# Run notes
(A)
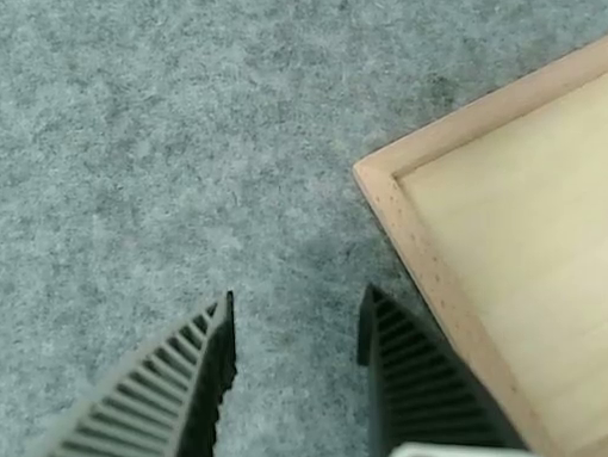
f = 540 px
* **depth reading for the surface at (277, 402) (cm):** 17.0
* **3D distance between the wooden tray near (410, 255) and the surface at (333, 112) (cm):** 6.0
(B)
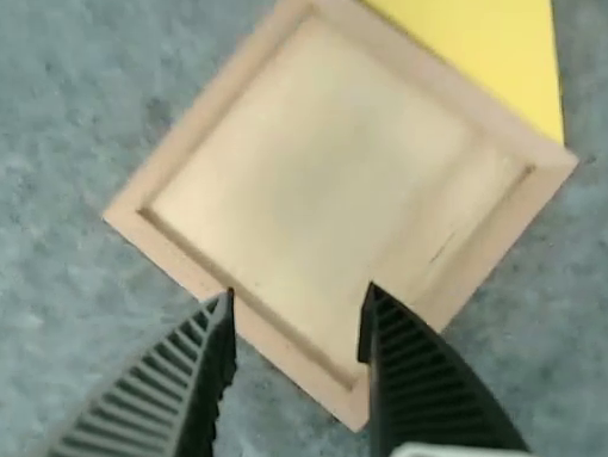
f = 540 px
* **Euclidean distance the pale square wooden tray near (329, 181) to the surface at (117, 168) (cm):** 8.2
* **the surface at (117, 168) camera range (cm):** 20.5
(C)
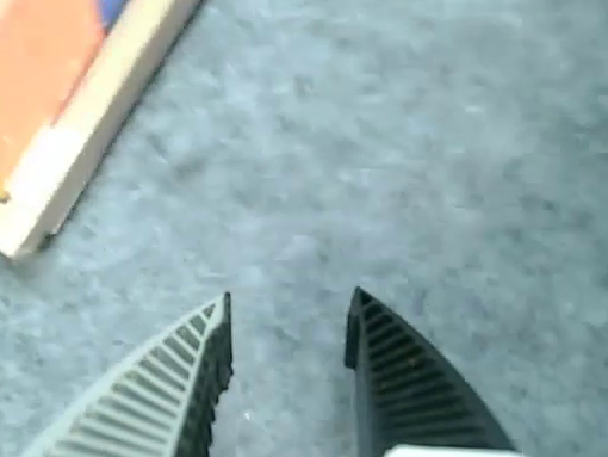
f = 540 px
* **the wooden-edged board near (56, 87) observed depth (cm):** 13.2
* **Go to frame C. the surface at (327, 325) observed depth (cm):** 13.7
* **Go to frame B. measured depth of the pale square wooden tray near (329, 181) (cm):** 19.5
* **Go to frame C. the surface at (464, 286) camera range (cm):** 13.2
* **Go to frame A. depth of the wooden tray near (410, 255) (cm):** 17.4
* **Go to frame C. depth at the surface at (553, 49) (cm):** 12.5
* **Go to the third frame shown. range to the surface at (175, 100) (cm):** 13.7
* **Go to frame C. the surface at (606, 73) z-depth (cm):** 12.3
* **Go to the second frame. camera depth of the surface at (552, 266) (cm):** 18.6
